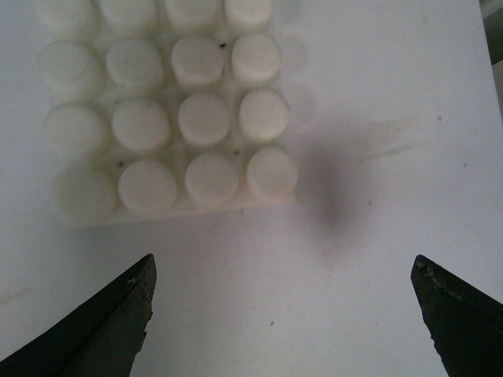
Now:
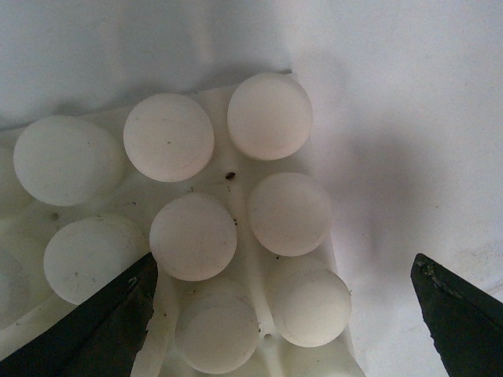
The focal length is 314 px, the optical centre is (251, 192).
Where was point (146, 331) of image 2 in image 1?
on the gripper
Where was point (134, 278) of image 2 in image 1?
on the gripper
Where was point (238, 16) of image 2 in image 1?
out of view
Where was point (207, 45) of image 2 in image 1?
out of view
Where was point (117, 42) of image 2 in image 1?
out of view
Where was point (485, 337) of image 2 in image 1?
on the gripper
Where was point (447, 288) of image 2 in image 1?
on the gripper
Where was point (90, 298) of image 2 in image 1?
on the gripper
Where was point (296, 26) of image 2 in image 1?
out of view
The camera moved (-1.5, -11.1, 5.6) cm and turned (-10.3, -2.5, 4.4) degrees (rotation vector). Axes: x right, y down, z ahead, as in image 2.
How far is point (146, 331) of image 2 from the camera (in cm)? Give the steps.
Same point in image 1: it moves with the camera, so can't triangulate
Estimated depth ≈ 9.7 cm
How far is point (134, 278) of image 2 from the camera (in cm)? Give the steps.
Same point in image 1: it moves with the camera, so can't triangulate
Estimated depth ≈ 8.5 cm
